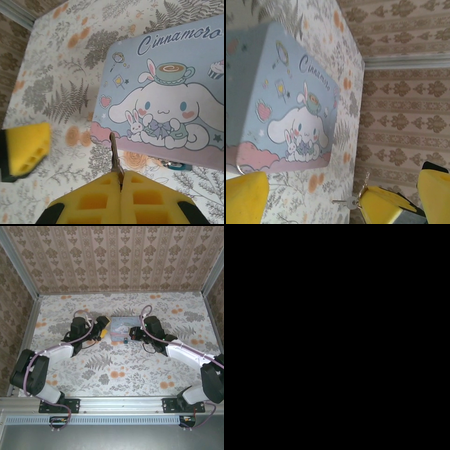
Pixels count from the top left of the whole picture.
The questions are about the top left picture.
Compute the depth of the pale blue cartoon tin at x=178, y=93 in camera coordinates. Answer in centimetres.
About 15.7 cm
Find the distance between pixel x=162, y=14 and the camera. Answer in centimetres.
About 29.1 cm
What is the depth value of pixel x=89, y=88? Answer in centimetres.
About 35.7 cm
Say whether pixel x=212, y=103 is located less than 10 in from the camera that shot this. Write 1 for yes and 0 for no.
1
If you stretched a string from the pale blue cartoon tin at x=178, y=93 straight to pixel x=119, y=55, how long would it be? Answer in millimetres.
About 92 mm
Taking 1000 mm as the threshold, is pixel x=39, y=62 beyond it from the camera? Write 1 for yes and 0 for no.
0
